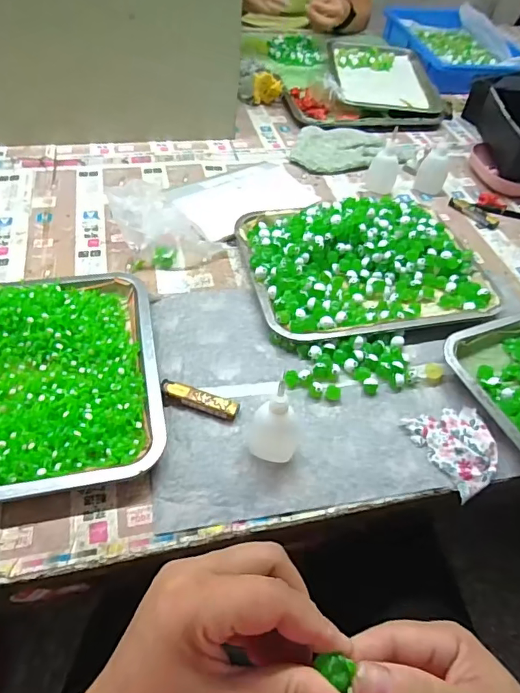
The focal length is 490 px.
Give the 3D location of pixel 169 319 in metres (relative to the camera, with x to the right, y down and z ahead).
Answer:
(-0.102, -0.030, 0.548)

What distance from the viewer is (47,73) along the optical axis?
2.576ft

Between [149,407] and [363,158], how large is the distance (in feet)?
1.914

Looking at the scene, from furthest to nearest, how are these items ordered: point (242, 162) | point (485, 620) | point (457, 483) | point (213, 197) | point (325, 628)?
1. point (485, 620)
2. point (242, 162)
3. point (213, 197)
4. point (457, 483)
5. point (325, 628)

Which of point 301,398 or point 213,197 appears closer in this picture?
point 301,398

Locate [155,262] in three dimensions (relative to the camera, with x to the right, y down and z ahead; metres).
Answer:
(-0.130, -0.104, 0.606)

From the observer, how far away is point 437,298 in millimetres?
607

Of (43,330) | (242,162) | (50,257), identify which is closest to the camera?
(43,330)

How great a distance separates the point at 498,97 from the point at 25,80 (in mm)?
758

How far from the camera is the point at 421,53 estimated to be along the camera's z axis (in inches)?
40.91

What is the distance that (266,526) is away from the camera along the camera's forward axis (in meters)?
0.410

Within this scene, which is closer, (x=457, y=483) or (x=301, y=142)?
(x=457, y=483)

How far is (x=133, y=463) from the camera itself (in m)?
0.416

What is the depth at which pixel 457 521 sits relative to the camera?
3.698ft

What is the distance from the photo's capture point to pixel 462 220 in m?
0.729

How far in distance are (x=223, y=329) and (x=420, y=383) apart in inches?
8.77

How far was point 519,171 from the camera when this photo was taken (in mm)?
743

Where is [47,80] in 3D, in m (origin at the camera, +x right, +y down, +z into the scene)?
(-0.345, -0.433, 0.791)

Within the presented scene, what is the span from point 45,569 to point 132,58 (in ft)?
2.427

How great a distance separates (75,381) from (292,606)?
333 millimetres

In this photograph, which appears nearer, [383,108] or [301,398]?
[301,398]

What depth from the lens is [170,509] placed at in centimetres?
40.8

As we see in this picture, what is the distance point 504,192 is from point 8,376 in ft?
2.493
